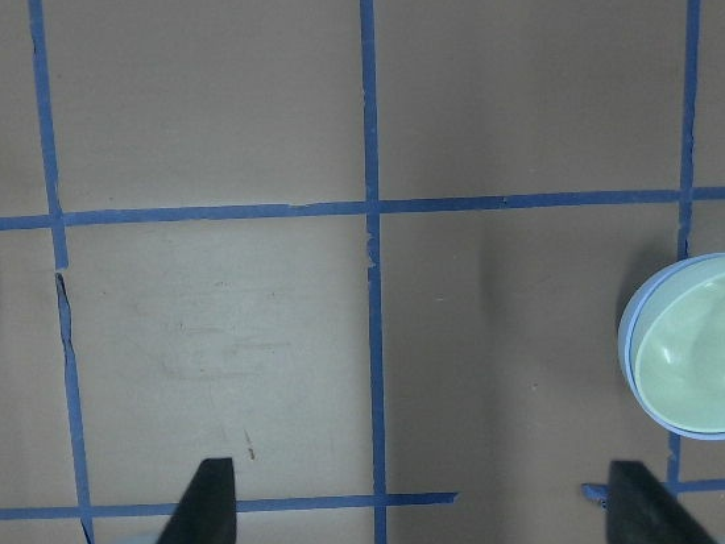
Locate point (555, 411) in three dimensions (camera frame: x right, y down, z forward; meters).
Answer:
(0.156, 0.113, 0.498)

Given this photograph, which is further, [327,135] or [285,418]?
[285,418]

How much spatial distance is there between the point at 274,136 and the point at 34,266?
0.698 ft

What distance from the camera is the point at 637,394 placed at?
44.1cm

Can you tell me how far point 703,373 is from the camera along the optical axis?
46.4cm

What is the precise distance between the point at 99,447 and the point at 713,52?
56.7cm

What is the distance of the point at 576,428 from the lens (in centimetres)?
50.0

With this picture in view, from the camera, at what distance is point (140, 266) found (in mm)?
472

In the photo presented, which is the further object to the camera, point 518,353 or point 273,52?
point 518,353

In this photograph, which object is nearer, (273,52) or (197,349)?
(273,52)

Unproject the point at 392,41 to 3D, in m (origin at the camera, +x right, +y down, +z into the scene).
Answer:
(0.022, -0.170, 0.452)

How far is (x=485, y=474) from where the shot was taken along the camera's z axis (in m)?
0.504

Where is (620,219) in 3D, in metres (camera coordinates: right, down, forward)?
(0.199, -0.041, 0.476)

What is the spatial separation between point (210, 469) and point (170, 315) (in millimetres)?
358

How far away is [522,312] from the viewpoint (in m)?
0.485

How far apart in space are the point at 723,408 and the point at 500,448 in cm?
16.6

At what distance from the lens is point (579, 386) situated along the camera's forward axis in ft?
1.627

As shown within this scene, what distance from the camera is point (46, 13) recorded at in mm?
444

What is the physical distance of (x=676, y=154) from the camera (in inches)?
18.50

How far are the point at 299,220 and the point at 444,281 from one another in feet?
0.401

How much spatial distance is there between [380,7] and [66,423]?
407 millimetres
